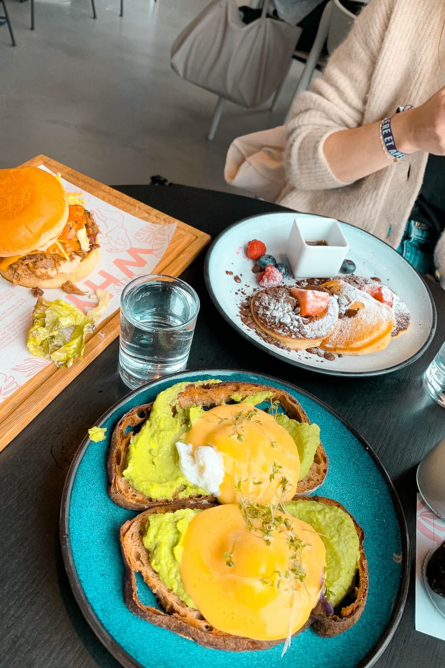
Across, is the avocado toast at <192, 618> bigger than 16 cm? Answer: Nope.
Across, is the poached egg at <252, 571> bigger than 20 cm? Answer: Nope.
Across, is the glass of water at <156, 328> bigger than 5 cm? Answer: Yep.
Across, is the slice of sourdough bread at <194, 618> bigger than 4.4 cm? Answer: Yep.
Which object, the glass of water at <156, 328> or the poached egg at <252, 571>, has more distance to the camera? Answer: The glass of water.
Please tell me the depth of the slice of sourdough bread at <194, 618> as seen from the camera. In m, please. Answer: Approx. 0.434 m.
